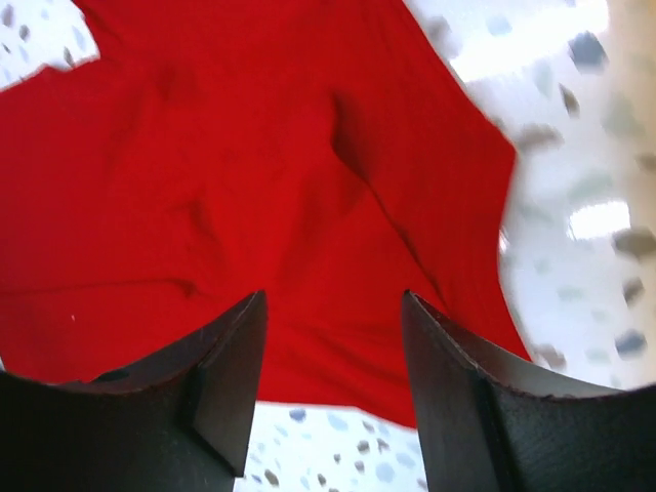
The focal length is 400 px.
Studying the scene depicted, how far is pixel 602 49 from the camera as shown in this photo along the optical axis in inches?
7.20

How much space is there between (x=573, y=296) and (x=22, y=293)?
55.8cm

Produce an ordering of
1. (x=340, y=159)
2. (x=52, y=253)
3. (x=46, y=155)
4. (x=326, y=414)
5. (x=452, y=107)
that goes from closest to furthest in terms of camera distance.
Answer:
(x=452, y=107)
(x=340, y=159)
(x=326, y=414)
(x=46, y=155)
(x=52, y=253)

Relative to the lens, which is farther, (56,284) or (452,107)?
(56,284)

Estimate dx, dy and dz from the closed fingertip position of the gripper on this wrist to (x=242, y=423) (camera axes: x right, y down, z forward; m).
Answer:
(-0.024, 0.029, -0.039)

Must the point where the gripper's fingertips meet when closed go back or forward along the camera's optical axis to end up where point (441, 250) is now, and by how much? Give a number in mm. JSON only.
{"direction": "forward", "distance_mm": 94}

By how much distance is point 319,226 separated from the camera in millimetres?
272

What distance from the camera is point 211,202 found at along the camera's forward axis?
30.4 cm

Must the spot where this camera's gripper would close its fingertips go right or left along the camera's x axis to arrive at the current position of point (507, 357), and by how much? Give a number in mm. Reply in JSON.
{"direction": "right", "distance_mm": 39}

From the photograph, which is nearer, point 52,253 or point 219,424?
point 219,424

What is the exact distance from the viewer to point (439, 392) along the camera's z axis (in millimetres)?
94

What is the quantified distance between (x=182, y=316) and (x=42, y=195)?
191 mm

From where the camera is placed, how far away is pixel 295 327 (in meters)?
0.312

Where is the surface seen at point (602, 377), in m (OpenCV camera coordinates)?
(0.154, 0.073, 0.231)

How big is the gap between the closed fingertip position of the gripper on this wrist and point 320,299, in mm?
145

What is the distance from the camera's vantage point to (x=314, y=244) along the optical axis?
0.279 metres

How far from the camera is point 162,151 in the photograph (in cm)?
30.8

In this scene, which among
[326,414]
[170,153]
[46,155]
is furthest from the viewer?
[46,155]

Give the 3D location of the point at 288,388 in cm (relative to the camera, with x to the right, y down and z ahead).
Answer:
(-4.0, 11.5, 33.8)

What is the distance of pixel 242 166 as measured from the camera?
283mm

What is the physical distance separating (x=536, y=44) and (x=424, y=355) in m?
0.169

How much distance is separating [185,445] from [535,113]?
0.692 ft

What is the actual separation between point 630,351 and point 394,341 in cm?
13.6

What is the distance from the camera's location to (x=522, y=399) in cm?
5.3

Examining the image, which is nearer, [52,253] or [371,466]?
[371,466]

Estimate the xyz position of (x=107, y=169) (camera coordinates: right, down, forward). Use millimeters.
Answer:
(-195, -70, 340)

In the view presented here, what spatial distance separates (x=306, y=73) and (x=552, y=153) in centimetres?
14.5
